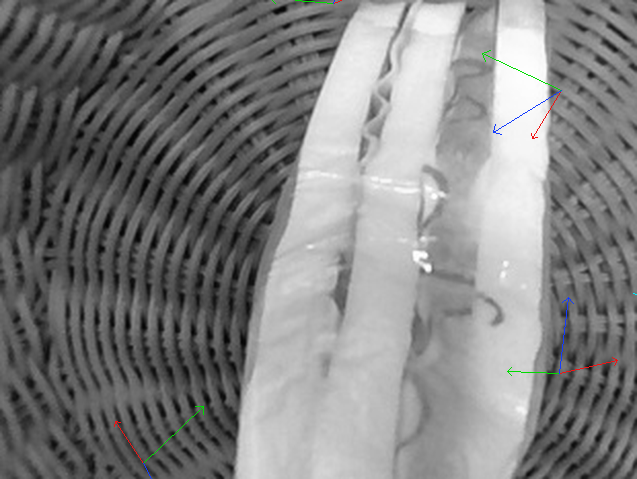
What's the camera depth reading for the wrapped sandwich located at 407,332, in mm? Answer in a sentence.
The wrapped sandwich located at 407,332 is at a depth of 143 mm.
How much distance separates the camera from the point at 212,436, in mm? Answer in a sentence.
The point at 212,436 appears at a camera distance of 249 mm.
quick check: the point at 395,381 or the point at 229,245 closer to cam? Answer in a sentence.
Depth-wise, of the point at 395,381 and the point at 229,245, the nearer is the point at 395,381.
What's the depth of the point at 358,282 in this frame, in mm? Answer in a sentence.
From where the picture was taken, the point at 358,282 is about 149 mm away.
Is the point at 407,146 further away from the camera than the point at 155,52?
No
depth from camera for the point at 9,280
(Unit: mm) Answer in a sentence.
The distance between the camera and the point at 9,280 comes out to 244 mm.
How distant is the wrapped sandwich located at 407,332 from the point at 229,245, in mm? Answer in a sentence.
The distance separating the point at 229,245 and the wrapped sandwich located at 407,332 is roughly 103 mm.
